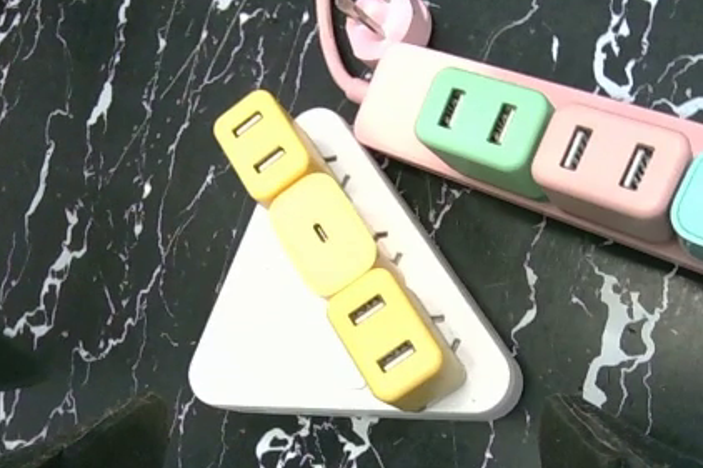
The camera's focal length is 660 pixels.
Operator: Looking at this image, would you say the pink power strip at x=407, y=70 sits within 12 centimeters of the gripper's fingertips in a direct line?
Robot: No
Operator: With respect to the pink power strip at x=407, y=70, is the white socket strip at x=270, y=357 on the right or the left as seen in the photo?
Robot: Left
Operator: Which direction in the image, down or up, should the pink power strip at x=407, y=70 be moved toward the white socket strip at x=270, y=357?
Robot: Down
